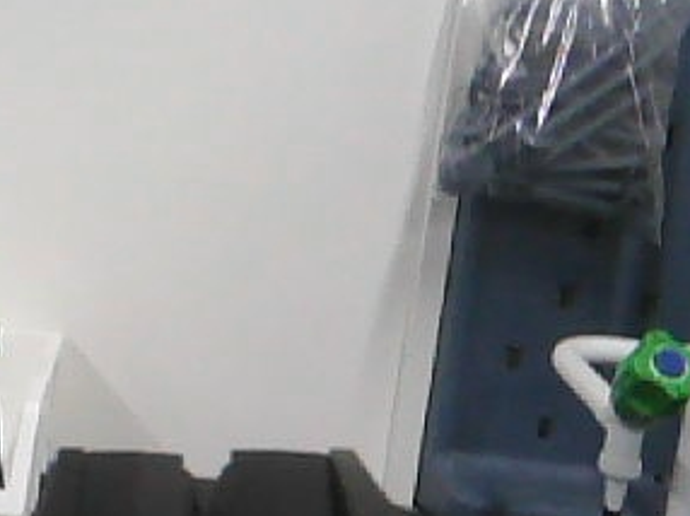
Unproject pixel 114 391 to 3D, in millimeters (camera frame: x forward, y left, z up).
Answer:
(1059, 206, -121)

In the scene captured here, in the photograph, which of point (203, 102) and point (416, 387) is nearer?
point (203, 102)

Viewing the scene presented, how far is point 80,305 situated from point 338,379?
238 mm

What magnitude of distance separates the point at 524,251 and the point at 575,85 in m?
0.146

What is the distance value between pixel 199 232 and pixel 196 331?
10.8 cm

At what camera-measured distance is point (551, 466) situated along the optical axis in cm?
102.8

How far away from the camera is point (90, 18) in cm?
92.0

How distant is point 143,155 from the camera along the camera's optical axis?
36.09 inches

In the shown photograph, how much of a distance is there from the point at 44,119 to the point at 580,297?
0.490 m

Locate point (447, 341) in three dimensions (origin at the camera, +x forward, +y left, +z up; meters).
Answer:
(0.988, -0.082, -0.068)

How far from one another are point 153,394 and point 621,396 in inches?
16.33

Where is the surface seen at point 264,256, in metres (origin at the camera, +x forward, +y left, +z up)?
(0.978, 0.066, 0.001)

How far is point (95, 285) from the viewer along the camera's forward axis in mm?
982

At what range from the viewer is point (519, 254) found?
1046 millimetres

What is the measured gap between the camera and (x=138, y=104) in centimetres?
89.1

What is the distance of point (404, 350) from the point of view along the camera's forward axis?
1.058m

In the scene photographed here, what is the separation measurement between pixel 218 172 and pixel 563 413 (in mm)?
376

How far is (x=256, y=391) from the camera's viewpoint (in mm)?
1059

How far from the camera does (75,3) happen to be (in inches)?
35.66

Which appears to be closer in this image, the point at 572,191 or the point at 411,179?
the point at 411,179
